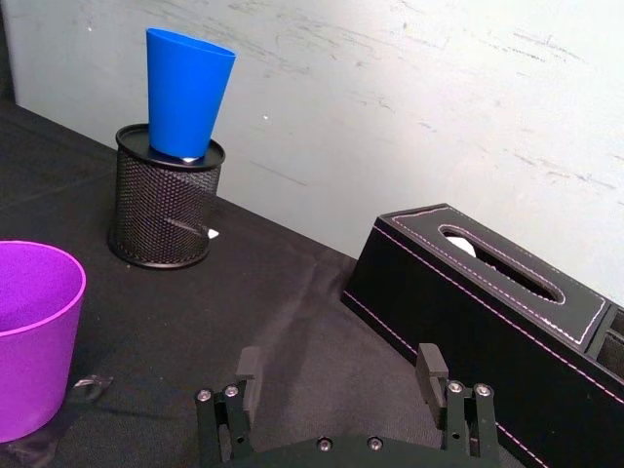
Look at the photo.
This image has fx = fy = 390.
**Question:** Along the viewing direction, how far away is the point at 325,24?
1) 992 mm
2) 601 mm
**Answer:** 2

**Question:** Along the viewing direction, how far away is the point at 84,26?
1) 757 mm
2) 517 mm
**Answer:** 1

**Question:** How far does the camera sit from the point at 211,58?
1) 553 mm
2) 258 mm
**Answer:** 2

**Question:** The point at 211,58 and the point at 424,145: distance?
1) 439 mm
2) 1834 mm
3) 898 mm
**Answer:** 1

**Question:** Range to the point at 424,145?
1) 1056 mm
2) 212 mm
3) 618 mm
4) 362 mm
**Answer:** 3

**Question:** From the camera's point of view, is the point at 83,258 or the point at 373,454 farther away?
1) the point at 83,258
2) the point at 373,454
**Answer:** 1

**Question:** The point at 358,340 — depth?
1) 176 mm
2) 325 mm
**Answer:** 2

**Question:** What distance separates the point at 325,24 from the point at 83,258?
1) 501 mm
2) 352 mm
3) 247 mm
4) 173 mm
**Answer:** 1

